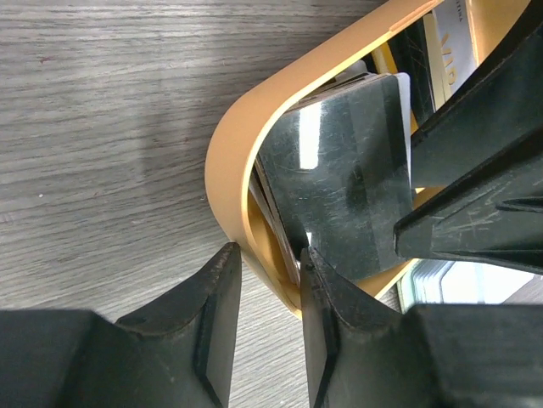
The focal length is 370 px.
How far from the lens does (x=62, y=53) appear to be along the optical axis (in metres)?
0.116

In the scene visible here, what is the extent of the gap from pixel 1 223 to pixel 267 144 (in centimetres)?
9.2

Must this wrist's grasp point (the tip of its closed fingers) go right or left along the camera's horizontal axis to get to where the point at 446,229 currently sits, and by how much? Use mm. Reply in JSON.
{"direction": "right", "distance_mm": 57}

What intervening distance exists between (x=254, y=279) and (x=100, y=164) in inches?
3.48

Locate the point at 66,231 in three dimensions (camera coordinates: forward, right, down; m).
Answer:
(0.131, -0.073, 0.010)

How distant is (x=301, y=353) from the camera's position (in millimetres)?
213

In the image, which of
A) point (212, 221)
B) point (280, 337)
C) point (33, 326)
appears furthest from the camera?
point (280, 337)

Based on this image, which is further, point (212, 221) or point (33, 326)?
point (212, 221)

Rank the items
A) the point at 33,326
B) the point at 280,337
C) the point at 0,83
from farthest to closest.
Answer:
the point at 280,337, the point at 0,83, the point at 33,326

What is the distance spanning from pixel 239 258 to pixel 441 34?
0.538 ft

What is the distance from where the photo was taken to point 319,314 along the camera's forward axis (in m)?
0.074

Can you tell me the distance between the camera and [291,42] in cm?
15.5

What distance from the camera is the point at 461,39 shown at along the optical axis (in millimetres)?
204

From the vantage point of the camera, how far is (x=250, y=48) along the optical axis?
14.7 centimetres

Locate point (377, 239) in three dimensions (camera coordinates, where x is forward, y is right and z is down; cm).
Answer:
(15.9, 4.6, 1.5)

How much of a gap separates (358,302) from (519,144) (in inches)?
2.60

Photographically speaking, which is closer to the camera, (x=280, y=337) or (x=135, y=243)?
(x=135, y=243)

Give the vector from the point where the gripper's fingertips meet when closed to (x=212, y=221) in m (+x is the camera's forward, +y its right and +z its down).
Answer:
(0.011, -0.025, -0.011)

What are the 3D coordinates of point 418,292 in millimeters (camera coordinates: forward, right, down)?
(235, 95, 57)

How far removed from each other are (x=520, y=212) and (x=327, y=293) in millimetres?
67

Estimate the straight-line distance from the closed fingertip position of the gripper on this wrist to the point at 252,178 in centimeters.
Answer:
3.0

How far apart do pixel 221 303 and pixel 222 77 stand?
0.093 m

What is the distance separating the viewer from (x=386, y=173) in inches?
5.77

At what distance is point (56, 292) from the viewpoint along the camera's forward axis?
0.135 m

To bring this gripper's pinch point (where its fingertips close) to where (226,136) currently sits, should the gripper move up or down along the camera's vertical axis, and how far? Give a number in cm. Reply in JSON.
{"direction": "up", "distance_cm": 4.2}

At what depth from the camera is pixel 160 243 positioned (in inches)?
5.93

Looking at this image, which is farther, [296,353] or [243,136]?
[296,353]
